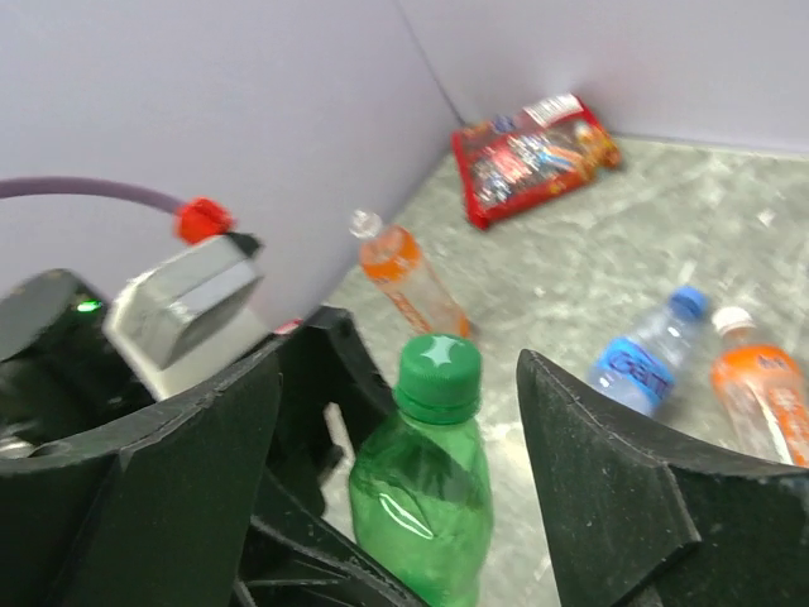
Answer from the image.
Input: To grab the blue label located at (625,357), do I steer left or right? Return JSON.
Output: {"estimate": "right"}
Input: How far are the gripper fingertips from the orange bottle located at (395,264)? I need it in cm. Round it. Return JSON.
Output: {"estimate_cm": 37}
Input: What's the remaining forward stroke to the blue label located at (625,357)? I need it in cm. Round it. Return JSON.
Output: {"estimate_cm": 17}
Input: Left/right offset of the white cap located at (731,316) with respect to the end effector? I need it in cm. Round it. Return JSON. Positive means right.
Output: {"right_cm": 29}
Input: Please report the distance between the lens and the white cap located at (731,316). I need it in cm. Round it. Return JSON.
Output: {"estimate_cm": 45}
